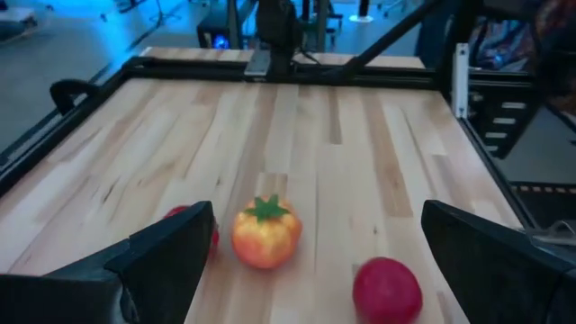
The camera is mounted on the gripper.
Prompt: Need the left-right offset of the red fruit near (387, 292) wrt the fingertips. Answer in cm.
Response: 7.7 centimeters right

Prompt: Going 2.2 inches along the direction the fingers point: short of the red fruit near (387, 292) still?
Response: Yes

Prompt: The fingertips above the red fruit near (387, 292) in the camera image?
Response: Yes

